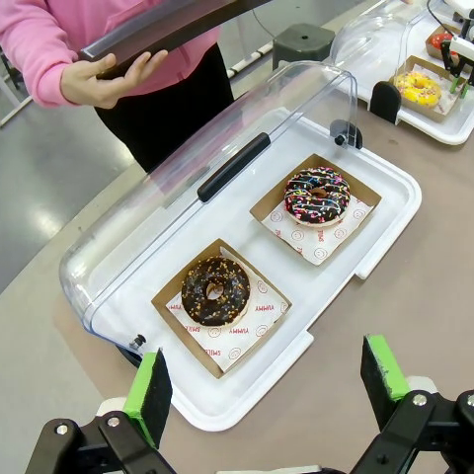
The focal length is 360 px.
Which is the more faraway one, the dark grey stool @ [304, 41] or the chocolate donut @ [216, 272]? The dark grey stool.
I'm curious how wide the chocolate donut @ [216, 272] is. Close to 9.1 cm.
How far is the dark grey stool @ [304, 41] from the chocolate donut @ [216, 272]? approx 150.1 cm
